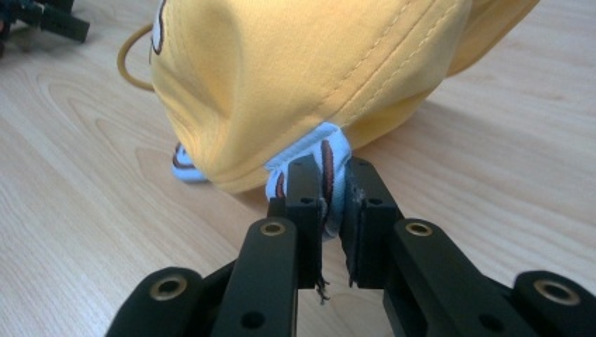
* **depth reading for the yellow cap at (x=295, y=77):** 0.090 m
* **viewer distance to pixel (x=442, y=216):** 0.178 m
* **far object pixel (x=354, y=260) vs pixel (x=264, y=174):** pixel (x=264, y=174)
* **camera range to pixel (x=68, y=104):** 0.269 m
